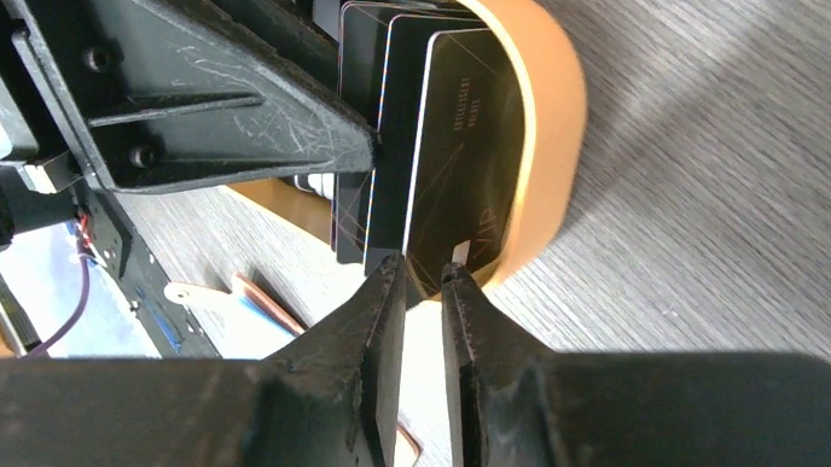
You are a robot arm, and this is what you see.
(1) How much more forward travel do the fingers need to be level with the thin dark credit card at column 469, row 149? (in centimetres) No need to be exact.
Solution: 3 cm.
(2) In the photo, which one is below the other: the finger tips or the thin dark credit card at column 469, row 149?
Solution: The finger tips.
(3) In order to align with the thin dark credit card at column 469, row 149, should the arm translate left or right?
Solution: Right.
